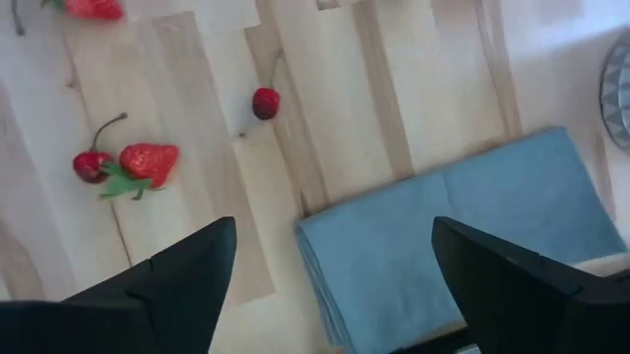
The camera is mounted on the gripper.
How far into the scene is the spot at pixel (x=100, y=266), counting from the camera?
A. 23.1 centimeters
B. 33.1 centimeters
A
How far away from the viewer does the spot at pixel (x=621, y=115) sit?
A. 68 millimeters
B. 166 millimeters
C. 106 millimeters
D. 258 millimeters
D
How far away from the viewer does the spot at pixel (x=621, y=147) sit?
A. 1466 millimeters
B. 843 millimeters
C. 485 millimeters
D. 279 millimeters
D
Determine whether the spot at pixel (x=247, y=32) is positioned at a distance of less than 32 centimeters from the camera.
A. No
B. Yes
B
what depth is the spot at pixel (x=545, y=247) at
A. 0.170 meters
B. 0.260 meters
B
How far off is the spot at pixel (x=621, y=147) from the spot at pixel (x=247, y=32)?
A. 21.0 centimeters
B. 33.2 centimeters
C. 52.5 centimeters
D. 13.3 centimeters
B
